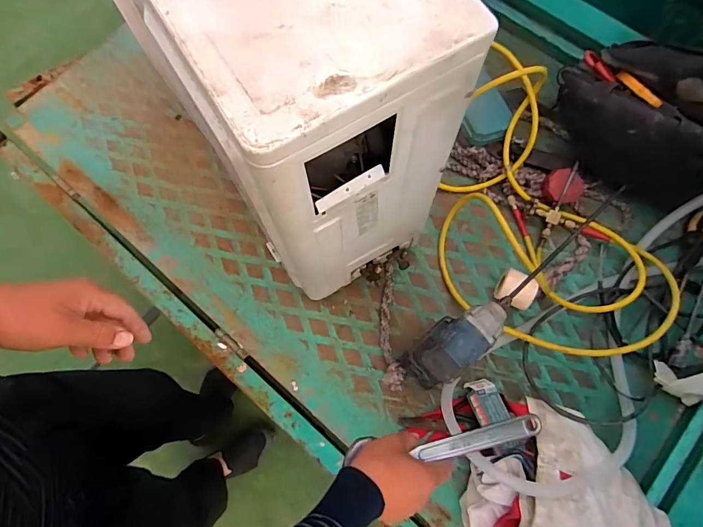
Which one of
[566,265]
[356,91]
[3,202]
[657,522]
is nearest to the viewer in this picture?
[356,91]

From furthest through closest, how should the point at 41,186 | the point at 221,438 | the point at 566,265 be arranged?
the point at 221,438
the point at 41,186
the point at 566,265

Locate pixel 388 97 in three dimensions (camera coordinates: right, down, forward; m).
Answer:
(0.031, -0.139, 0.360)

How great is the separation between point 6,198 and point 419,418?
1693mm

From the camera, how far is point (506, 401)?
0.76 metres

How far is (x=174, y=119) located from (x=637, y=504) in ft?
3.71

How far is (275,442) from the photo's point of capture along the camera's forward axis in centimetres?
127.2

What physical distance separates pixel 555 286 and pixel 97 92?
1.11 metres

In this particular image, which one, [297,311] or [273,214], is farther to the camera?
[297,311]

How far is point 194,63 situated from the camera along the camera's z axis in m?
0.36

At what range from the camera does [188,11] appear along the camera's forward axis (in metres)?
0.38

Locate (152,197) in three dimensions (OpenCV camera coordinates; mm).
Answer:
(-425, -141, 921)

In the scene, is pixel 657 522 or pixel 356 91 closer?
pixel 356 91

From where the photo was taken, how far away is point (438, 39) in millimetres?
359

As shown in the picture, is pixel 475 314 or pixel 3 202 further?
pixel 3 202

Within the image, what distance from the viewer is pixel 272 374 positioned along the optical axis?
2.659ft

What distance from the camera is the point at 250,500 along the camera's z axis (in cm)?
127.1

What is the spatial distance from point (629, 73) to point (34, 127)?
1246mm

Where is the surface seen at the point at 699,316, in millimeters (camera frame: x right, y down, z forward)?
(662, 101, 820)

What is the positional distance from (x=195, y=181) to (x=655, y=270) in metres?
0.96

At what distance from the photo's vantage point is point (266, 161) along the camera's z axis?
0.34 metres

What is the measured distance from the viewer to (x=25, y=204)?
5.202 ft

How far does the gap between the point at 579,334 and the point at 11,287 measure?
2.889 ft
